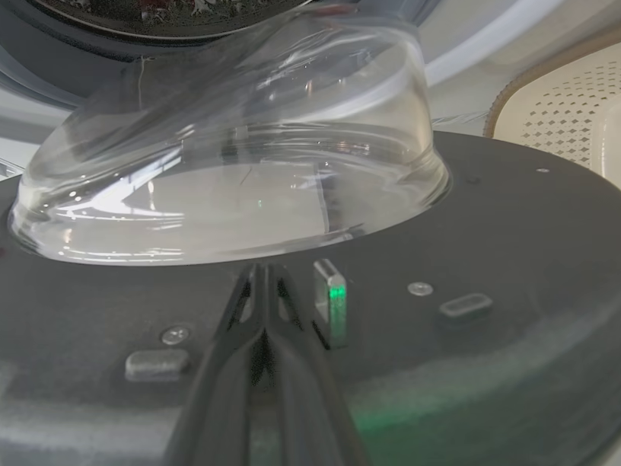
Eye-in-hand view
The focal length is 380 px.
Give the 3D distance separating the point at 10,11 and the point at 43,26. Measure in centimeters. Roughly is fine. 3 cm.
For this image, determine the depth of the point at 11,46. Measure in centimeters. Roughly is fine. 22 cm.
Distance from camera: which is greater, the point at 10,11 or the point at 47,67? The point at 47,67.
distance from camera to the point at 43,26, in centimeters? Roughly is fine. 23 cm.
Determine the distance from the point at 11,46 to the point at 47,67. Measure in centimeters. Roughly is fine. 3 cm.
